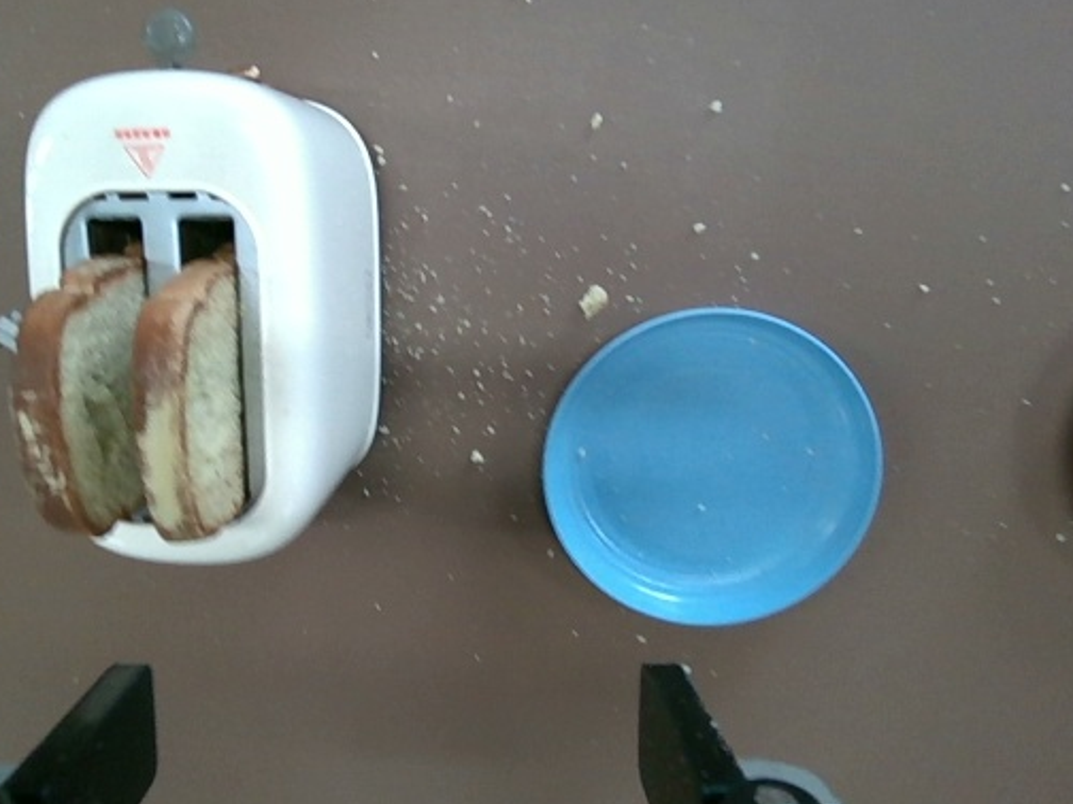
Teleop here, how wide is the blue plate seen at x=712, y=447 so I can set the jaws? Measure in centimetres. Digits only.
19.9

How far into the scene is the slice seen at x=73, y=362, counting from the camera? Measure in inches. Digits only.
12.1

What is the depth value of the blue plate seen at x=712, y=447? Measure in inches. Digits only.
20.0

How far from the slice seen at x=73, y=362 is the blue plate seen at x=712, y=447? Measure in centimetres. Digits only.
36.6

